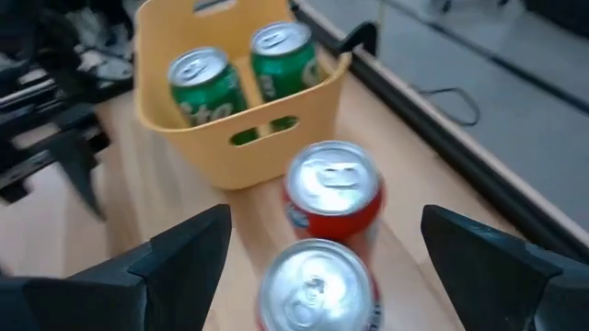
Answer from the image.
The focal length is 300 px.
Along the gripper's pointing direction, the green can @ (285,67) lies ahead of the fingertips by 16 cm.
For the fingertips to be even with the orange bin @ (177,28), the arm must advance 35 cm.
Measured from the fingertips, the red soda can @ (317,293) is 4 cm away.
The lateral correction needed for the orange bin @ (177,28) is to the left.
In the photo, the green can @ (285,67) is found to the left of the gripper.
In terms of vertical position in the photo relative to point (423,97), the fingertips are further down.
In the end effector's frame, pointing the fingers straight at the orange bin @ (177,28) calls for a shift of 18 cm left and 9 cm up.
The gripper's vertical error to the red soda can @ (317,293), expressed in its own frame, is 4 cm down.
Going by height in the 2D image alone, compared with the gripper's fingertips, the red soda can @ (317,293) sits lower.
